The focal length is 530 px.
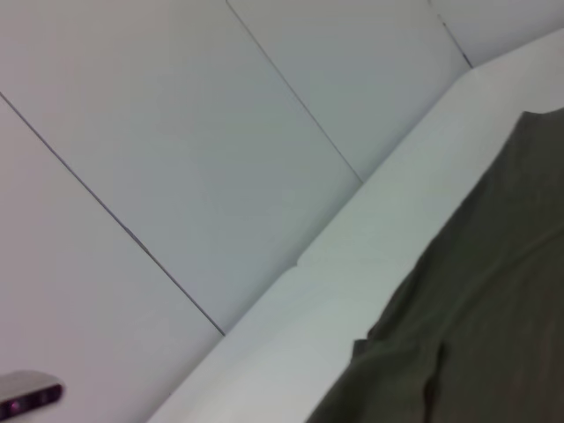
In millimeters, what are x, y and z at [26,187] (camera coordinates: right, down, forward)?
(-355, -36, 735)

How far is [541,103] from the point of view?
746 millimetres

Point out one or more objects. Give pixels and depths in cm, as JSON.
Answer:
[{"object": "grey panelled wall", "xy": [220, 131], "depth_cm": 88.0}]

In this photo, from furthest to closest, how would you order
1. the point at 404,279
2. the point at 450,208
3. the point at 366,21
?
the point at 366,21 → the point at 450,208 → the point at 404,279

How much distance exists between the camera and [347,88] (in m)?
1.010

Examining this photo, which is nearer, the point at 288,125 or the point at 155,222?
the point at 155,222

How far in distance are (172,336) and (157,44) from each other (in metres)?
0.452

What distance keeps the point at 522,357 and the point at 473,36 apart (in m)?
0.865

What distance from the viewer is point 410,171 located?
88.2 centimetres

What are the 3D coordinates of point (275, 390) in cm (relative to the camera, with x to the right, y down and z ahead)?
(-1.3, 19.7, 59.6)

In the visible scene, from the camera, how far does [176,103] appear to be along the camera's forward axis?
84.6 cm

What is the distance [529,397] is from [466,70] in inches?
36.32

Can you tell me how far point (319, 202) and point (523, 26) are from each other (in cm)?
50.4

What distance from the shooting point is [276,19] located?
3.085 feet

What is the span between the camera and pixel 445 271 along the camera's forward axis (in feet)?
1.800

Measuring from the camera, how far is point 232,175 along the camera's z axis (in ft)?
2.904

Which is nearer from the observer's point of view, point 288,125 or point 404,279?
point 404,279

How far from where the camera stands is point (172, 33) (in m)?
0.849
